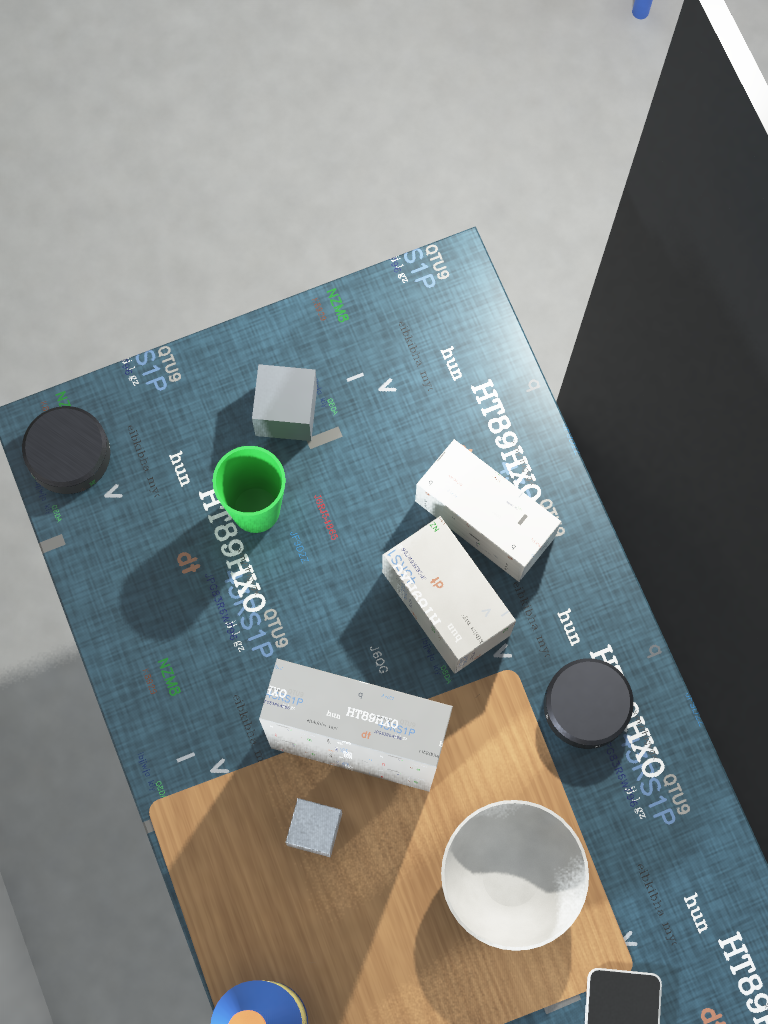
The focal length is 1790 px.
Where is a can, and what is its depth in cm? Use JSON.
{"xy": [66, 450], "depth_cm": 178.8}
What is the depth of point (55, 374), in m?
2.767
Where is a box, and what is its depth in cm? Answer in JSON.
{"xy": [486, 510], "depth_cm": 174.3}
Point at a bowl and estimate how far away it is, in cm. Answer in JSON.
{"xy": [515, 875], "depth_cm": 171.3}
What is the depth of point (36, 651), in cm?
265.5
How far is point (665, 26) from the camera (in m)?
2.930
